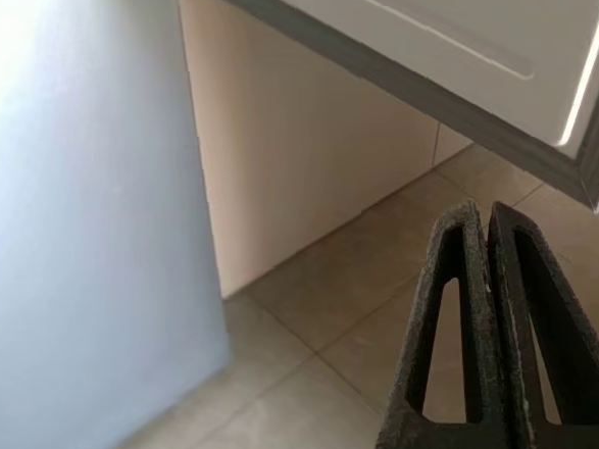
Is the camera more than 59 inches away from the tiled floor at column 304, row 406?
no
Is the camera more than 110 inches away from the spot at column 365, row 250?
no
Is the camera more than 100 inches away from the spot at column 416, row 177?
no
